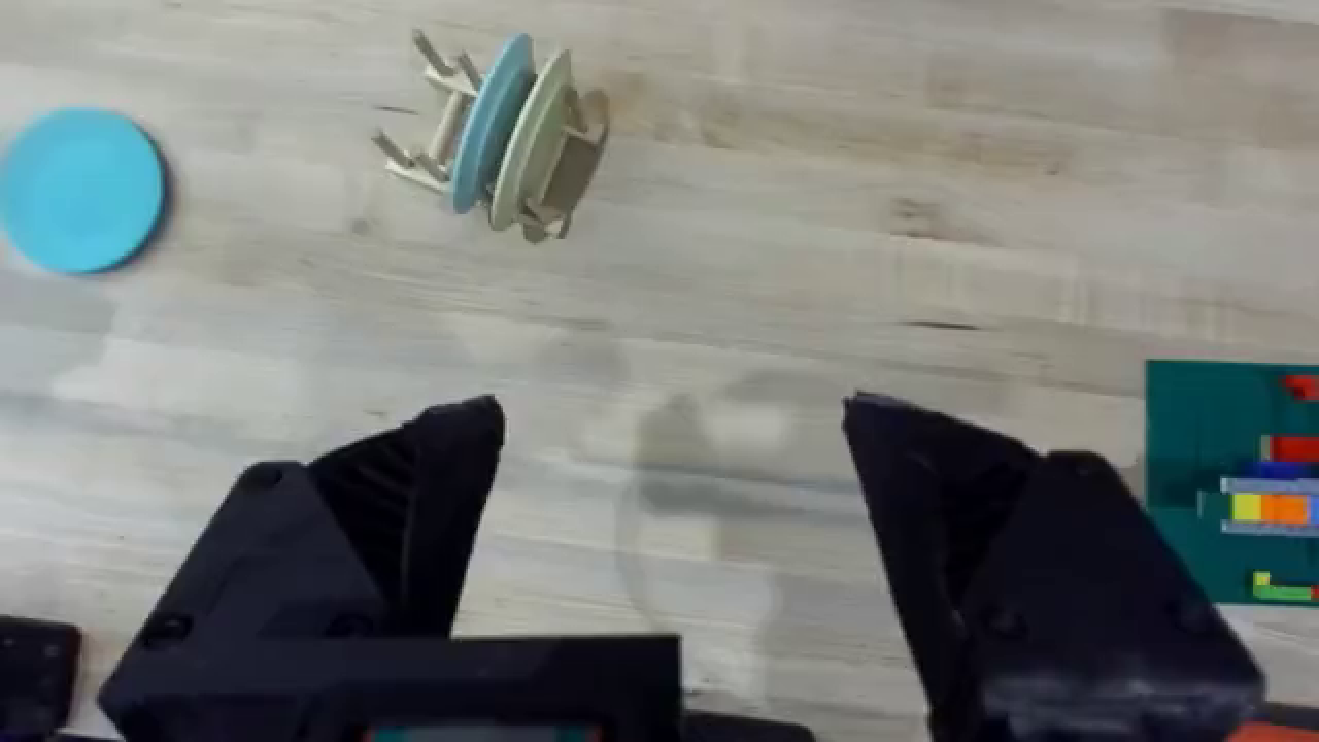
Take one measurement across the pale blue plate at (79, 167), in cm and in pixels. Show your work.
Physical size ≈ 11.4 cm
Edges: (82, 110), (82, 271)
Size in the image = 271 - 110 = 161 px
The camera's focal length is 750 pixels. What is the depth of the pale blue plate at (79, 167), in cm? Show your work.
Depth = focal length * physical size / size in the image = 750 * 11.4 / 161 = 53.1 cm
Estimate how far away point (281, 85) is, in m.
0.528
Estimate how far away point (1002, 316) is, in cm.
51.2
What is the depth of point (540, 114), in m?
0.412
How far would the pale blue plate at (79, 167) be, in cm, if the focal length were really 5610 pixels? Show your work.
Depth = focal length * physical size / size in the image = 5610 * 11.4 / 161 = 397.2 cm
